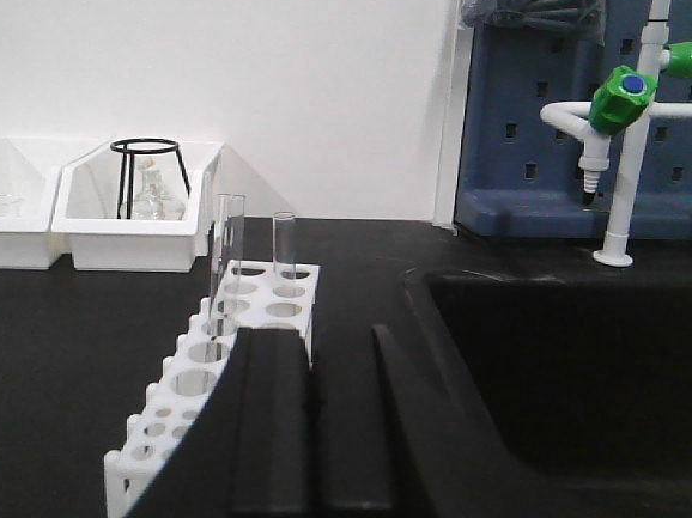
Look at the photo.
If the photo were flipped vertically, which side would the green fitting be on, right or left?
right

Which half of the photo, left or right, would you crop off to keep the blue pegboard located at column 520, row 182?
left

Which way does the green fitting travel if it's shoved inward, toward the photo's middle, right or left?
left

